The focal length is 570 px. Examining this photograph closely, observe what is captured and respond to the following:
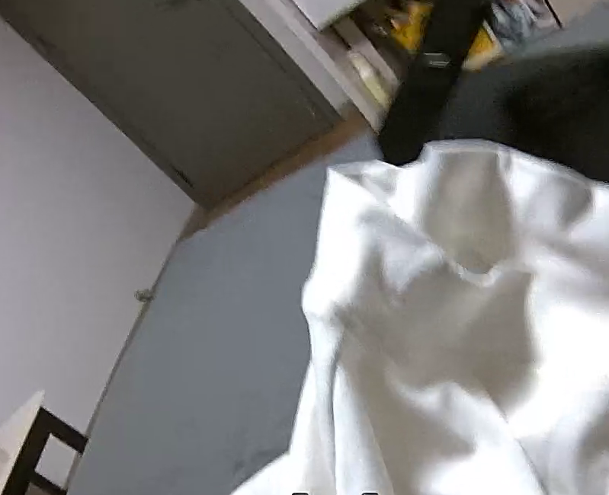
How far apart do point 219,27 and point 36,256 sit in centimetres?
128.8

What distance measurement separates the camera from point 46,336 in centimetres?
201.6

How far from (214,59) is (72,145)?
2.553ft

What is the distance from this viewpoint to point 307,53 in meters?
2.523

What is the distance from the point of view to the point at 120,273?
96.92 inches

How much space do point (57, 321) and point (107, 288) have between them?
32.7 cm

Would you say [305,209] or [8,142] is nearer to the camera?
[305,209]

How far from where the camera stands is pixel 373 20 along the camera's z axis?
2058mm

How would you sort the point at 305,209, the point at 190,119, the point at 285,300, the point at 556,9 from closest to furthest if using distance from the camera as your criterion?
the point at 285,300 < the point at 305,209 < the point at 556,9 < the point at 190,119

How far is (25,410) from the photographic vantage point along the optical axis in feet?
4.514

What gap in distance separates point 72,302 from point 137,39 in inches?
51.46

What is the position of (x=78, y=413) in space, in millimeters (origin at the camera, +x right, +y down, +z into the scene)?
(-852, 584, 1962)

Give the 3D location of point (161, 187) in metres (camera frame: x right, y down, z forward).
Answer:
(-0.746, -0.334, 2.969)

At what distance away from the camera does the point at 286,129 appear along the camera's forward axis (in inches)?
109.64

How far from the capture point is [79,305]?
221.0cm

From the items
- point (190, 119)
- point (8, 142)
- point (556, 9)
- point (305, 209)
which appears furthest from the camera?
point (190, 119)

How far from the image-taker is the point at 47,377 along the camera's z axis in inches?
76.08

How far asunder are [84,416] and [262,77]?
1.687m

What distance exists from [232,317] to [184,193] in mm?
2518

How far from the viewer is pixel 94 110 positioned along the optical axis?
110.73 inches

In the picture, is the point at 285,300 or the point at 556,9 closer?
the point at 285,300

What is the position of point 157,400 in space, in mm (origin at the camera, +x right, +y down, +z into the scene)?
(-175, 176, 643)
